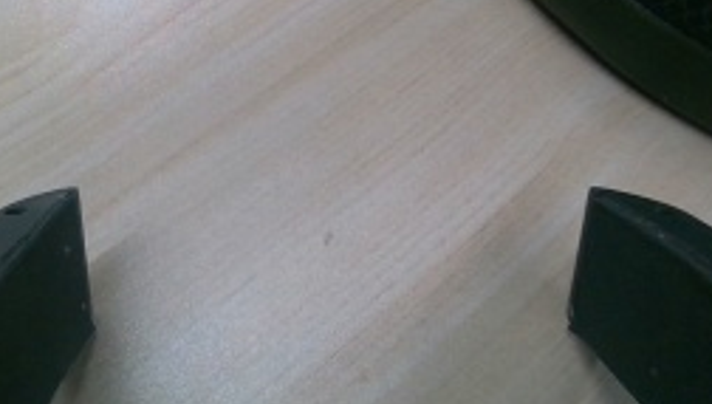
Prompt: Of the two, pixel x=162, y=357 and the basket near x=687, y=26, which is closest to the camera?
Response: Pixel x=162, y=357.

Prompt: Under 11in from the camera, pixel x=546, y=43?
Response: Yep.

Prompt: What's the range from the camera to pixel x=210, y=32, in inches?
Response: ~5.3in.

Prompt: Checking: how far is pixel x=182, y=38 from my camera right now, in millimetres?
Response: ~133mm.

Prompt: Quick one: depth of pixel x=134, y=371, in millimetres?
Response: ~102mm.

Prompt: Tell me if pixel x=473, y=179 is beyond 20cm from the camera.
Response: Nope.

